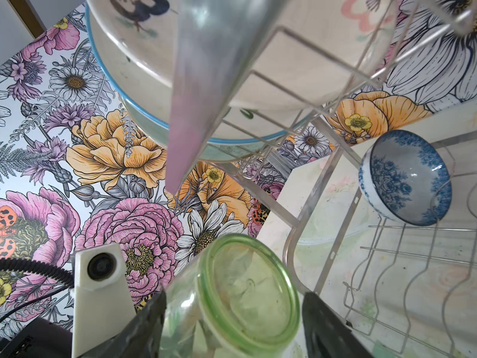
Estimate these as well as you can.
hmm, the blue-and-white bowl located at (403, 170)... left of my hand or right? Right
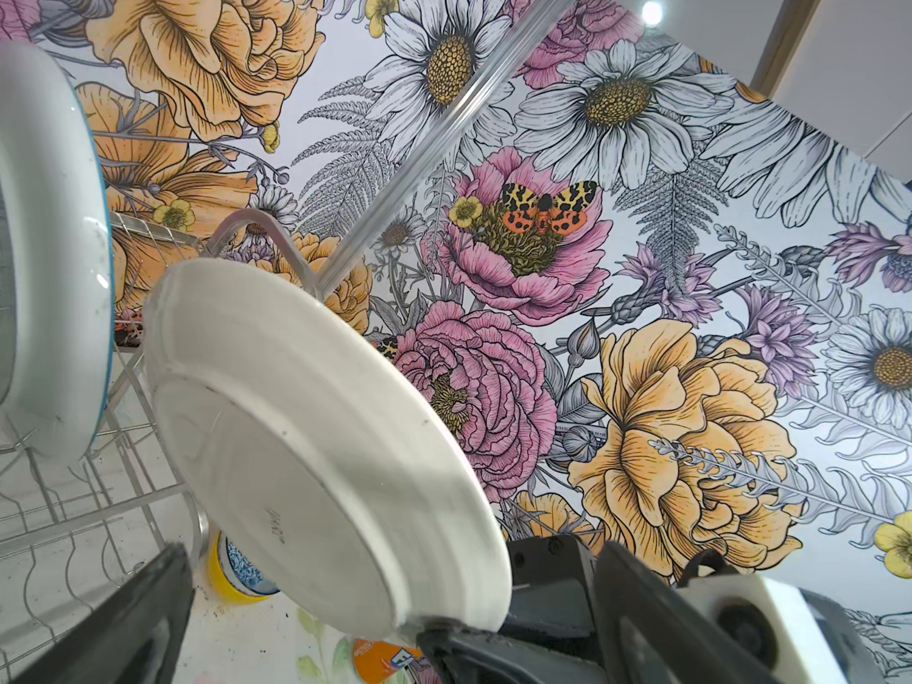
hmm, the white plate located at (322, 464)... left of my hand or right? Left
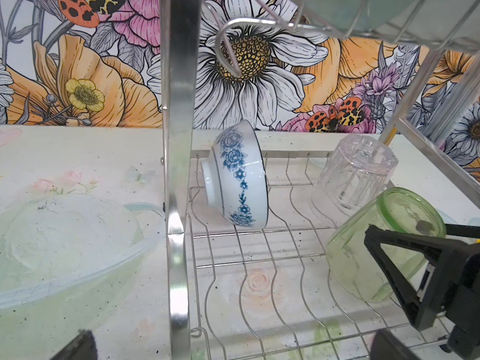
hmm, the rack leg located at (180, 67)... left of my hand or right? Left
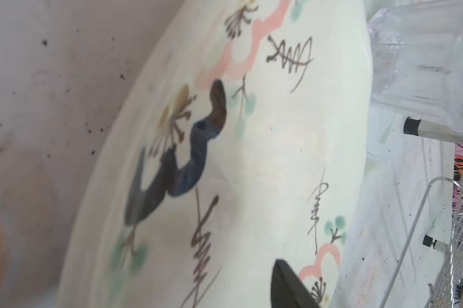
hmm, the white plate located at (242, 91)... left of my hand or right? Right
